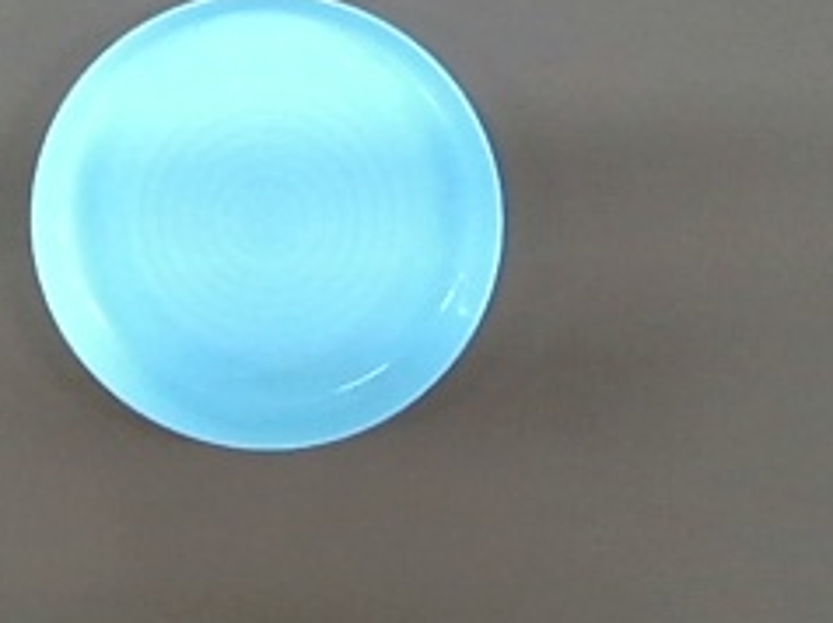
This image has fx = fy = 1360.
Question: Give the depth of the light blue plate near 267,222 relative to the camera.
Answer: Maybe 54.5 centimeters.

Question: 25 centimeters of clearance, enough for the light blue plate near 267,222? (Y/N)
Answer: Y

